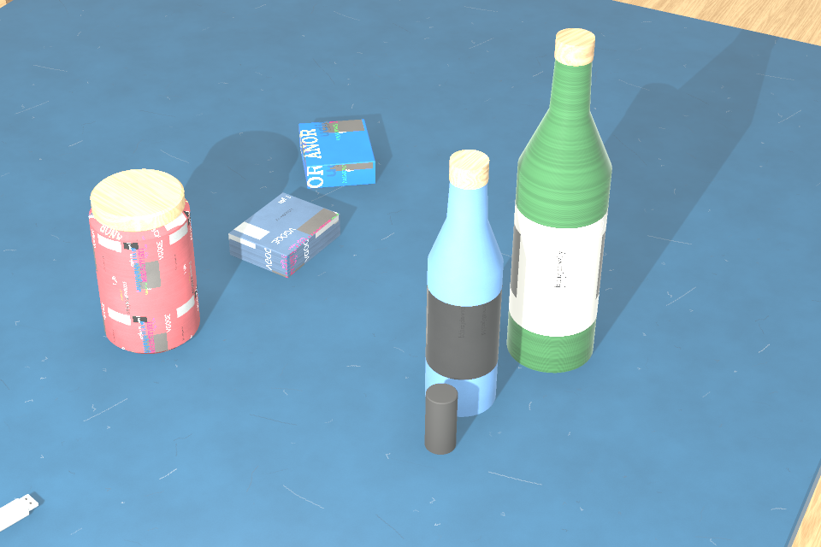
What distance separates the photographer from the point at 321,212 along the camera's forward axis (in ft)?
4.696

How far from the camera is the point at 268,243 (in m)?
1.389

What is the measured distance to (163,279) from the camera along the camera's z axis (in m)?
1.248

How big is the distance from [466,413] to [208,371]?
0.745 ft

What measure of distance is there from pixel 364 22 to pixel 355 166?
370mm

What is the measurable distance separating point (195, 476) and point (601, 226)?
383 millimetres

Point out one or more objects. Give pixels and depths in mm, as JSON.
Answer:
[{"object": "cylinder", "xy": [440, 418], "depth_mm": 1172}]

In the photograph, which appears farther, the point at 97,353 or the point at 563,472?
the point at 97,353

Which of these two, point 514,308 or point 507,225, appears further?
point 507,225

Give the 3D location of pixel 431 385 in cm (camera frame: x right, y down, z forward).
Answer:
(1.7, 8.9, 118.1)

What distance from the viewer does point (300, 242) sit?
1.390 m

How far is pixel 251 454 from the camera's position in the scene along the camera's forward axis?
1.194m

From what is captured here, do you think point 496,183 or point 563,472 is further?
point 496,183

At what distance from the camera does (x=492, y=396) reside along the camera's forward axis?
1.239 m

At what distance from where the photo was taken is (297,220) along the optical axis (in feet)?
4.660

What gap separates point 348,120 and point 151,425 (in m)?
0.475

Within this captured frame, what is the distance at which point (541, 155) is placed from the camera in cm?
117.4

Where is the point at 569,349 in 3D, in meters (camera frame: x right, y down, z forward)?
(0.136, 0.065, 1.269)
